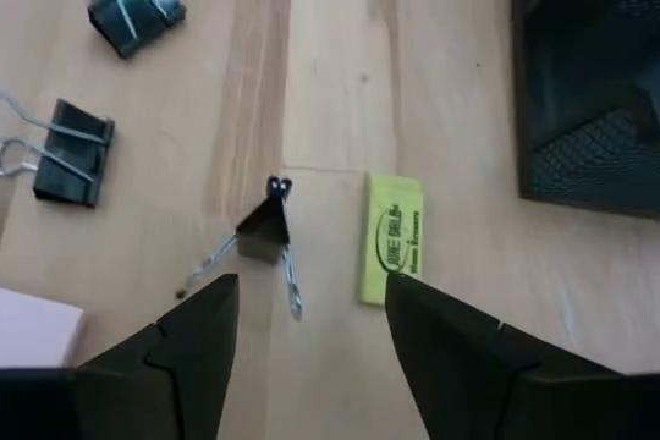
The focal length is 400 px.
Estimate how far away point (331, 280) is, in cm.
13.9
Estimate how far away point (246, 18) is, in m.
0.17
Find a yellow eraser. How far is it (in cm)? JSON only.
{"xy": [390, 238], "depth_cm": 14.4}
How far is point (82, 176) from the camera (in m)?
0.14
